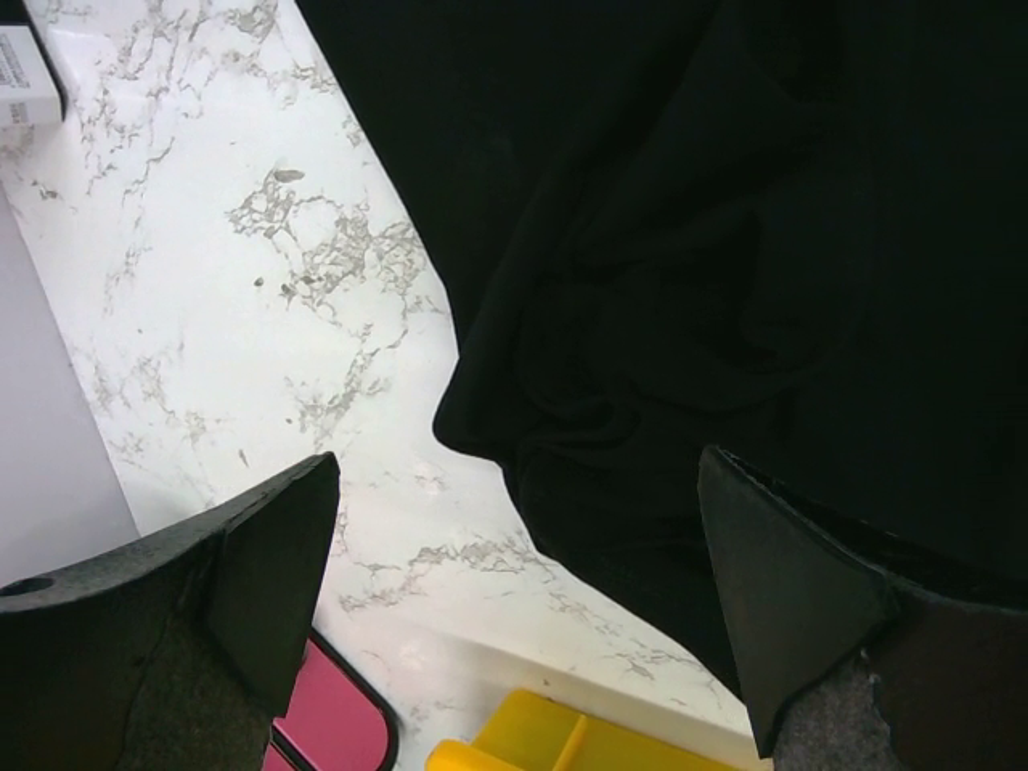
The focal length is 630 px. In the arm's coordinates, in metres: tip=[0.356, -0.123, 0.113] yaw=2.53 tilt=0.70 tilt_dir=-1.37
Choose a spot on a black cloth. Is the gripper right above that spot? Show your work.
Black cloth: pixel (723, 224)
Going straight down, the gripper lands at: (614, 382)
Offset right in the picture: about 0.025 m
Offset up in the picture: about 0.048 m
Picture right, in the arm's axes = (cos(yaw), sin(yaw)) = (cos(2.53), sin(2.53)) = (-0.819, 0.574)
Picture up, in the arm's axes = (-sin(yaw), cos(yaw)) = (-0.574, -0.819)
Move = offset right * picture right + offset up * picture up = 0.025 * (-0.819, 0.574) + 0.048 * (-0.574, -0.819) = (-0.048, -0.025) m
Target = tip + move = (0.356, -0.123) + (-0.048, -0.025) = (0.308, -0.148) m
Distance to move = sqrt((-0.048)^2 + (-0.025)^2) = 0.054 m
Lined up (within 0.02 m)? 0.054 >= 0.02, so no
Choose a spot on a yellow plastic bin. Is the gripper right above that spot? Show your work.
Yellow plastic bin: pixel (534, 734)
Going straight down, the gripper lands at: (614, 382)
Offset right in the picture: about -0.039 m
Offset up in the picture: about -0.204 m
Picture right, in the arm's axes = (cos(yaw), sin(yaw)) = (cos(2.53), sin(2.53)) = (-0.819, 0.574)
Picture up, in the arm's axes = (-sin(yaw), cos(yaw)) = (-0.574, -0.819)
Move = offset right * picture right + offset up * picture up = -0.039 * (-0.819, 0.574) + (-0.204) * (-0.574, -0.819) = (0.149, 0.145) m
Target = tip + move = (0.356, -0.123) + (0.149, 0.145) = (0.505, 0.022) m
Distance to move = sqrt(0.149^2 + 0.145^2) = 0.208 m
Lined up (within 0.02 m)? 0.208 >= 0.02, so no
